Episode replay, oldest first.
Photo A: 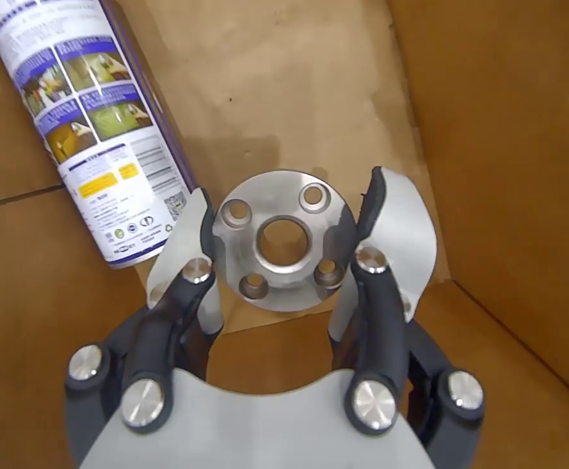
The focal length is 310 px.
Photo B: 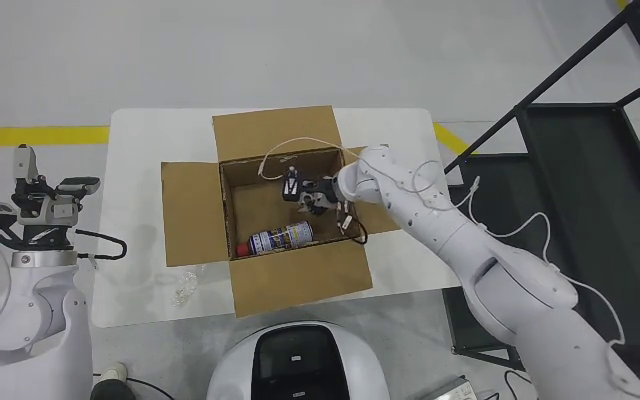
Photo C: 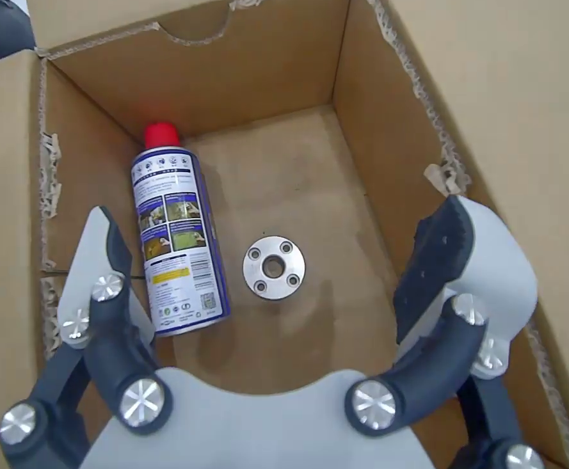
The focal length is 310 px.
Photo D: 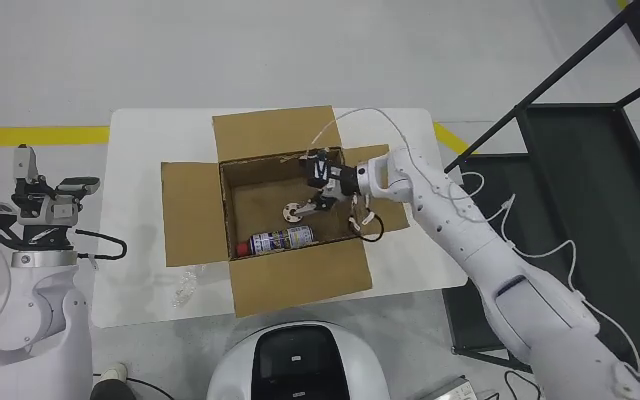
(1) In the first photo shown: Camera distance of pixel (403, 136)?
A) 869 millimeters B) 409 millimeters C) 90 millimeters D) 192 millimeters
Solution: D) 192 millimeters
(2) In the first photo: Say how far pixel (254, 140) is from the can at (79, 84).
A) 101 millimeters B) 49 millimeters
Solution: A) 101 millimeters
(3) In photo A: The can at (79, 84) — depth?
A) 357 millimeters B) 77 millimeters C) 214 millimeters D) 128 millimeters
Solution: D) 128 millimeters
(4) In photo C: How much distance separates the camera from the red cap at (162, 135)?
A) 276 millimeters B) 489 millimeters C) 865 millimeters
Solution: A) 276 millimeters
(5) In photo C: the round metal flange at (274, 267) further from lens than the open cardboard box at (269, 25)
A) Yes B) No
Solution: A) Yes
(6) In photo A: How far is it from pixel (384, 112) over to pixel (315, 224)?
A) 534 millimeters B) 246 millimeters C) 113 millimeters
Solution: C) 113 millimeters
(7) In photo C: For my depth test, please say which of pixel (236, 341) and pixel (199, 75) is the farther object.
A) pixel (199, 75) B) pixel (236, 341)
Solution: B) pixel (236, 341)
